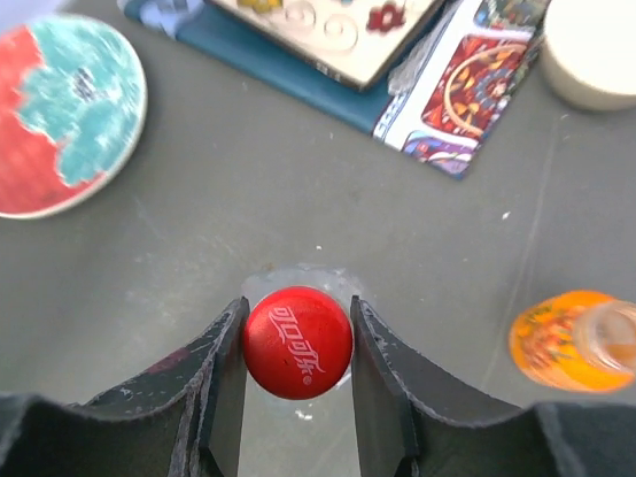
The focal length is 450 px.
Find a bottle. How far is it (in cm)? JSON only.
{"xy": [590, 341], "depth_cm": 25.0}
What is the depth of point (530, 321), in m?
0.310
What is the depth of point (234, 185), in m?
0.417
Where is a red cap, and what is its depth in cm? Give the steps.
Location: (299, 341)
Edges: (298, 287), (298, 399)
Size in the image = 399 - 287 = 112 px
Physical size ≈ 3.2 cm
Depth = focal length * physical size / size in the image = 450 * 3.2 / 112 = 12.9 cm
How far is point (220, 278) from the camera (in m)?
0.397
